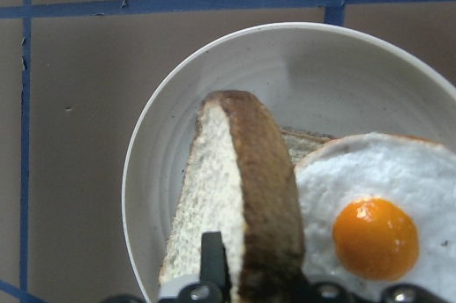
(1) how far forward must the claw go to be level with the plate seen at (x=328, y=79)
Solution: 4.7 cm more.
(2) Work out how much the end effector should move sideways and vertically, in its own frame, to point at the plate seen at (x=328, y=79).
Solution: The gripper should go 4.5 cm to the right and 6.8 cm up.
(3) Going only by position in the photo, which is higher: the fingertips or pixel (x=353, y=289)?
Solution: The fingertips are higher in the photo.
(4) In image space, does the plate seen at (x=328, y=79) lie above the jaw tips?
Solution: Yes.
